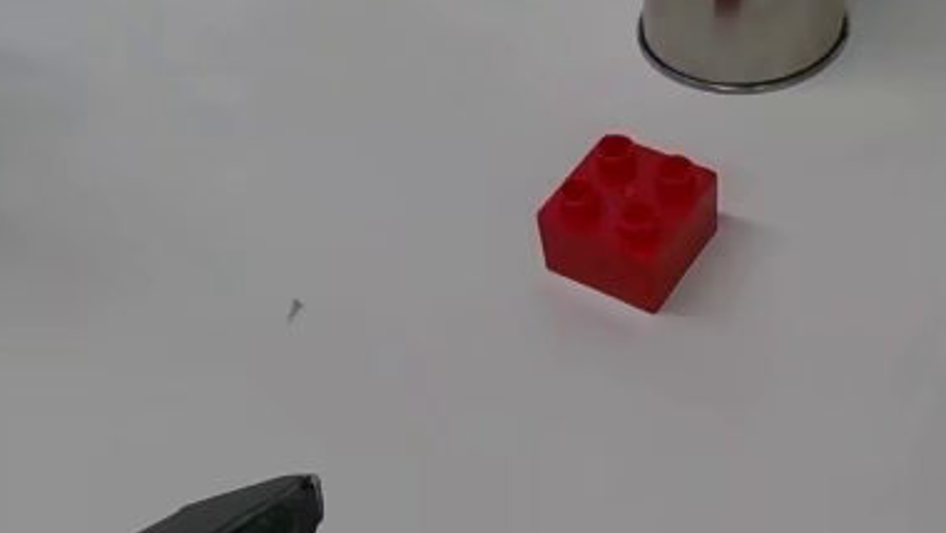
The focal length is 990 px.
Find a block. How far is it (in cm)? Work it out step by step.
Location: (626, 222)
Edge pixels: (555, 187), (701, 250)
Span in the image = √((701 − 555)² + (250 − 187)²) = 159 px
Physical span ≈ 3.7 cm
Distance = focal length × physical span ÷ span in the image = 990 × 3.7 ÷ 159 = 23.0 cm
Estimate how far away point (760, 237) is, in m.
0.24
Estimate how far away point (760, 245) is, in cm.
23.8
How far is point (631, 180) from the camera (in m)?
0.23
